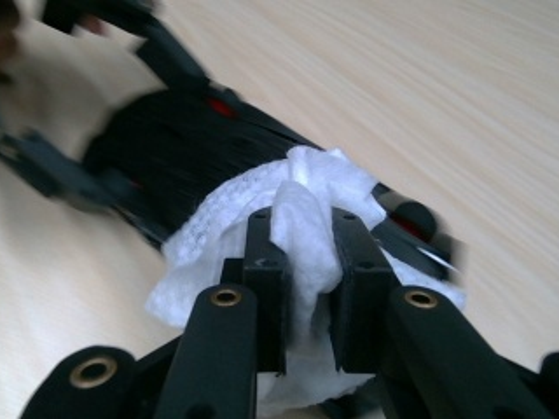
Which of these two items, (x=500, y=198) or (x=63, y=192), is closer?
(x=63, y=192)

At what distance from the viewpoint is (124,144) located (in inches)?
5.85

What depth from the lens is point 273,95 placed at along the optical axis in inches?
8.79

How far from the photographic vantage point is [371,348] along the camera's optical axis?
74mm

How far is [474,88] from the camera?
0.255 metres

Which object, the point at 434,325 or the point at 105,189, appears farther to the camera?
the point at 105,189

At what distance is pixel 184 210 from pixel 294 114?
10.6cm

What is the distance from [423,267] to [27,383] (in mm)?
124

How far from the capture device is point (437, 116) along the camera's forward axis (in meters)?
0.231

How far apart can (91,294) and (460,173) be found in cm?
18.2

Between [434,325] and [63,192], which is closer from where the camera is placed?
[434,325]

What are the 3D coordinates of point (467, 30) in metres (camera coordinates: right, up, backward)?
(0.149, 0.143, -0.307)

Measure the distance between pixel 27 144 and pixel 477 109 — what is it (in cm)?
24.2

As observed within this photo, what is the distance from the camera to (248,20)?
0.277 metres

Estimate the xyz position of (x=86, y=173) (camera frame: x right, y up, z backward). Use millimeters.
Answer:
(-71, 13, -136)

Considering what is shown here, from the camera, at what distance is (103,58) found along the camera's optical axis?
0.226 m

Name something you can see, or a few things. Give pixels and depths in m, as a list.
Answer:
- white wipe (278,227): 0.081 m

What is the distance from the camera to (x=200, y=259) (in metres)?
0.093
